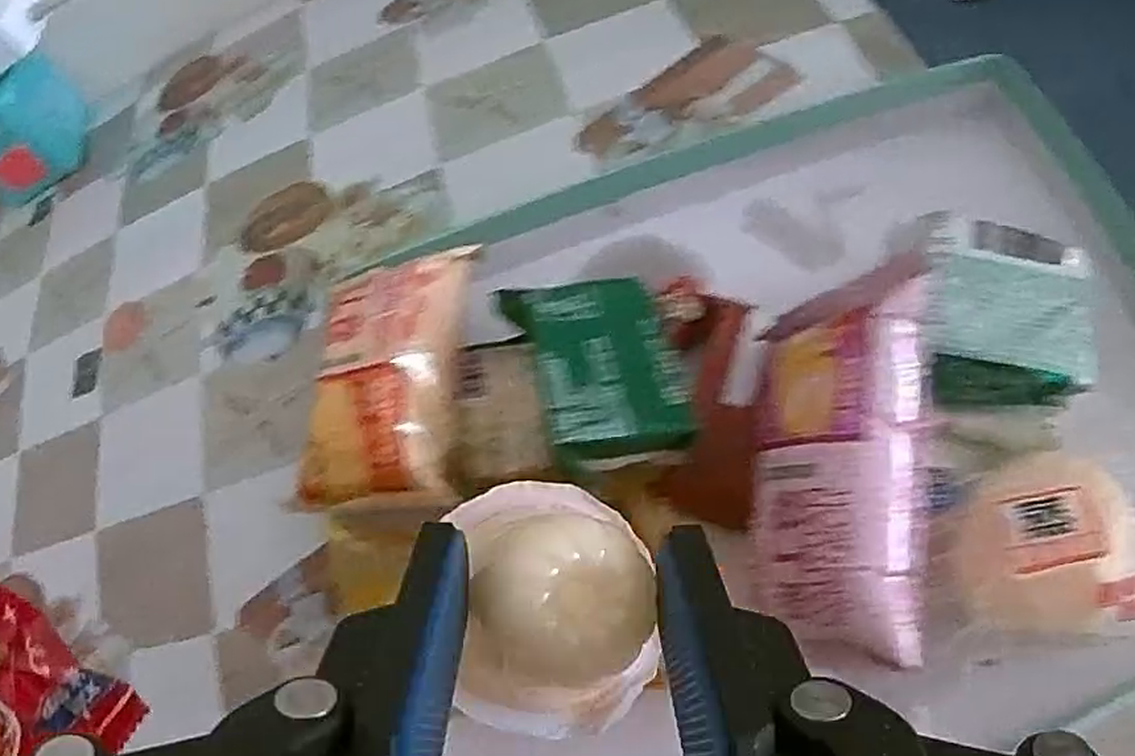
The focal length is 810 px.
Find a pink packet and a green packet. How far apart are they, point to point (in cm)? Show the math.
Pink packet: at (841, 393), depth ≈ 19.3 cm
Green packet: at (614, 388), depth ≈ 23.0 cm
Gap in the image plane ≈ 5.4 cm
Depth gap = 23.0 - 19.3 = 3.7 cm
Straight-line distance = √(gap in the image plane² + depth gap²) = √(5.4² + 3.7²) = 6.5 cm
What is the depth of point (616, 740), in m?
0.229
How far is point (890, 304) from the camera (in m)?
0.192
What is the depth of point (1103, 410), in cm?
23.0
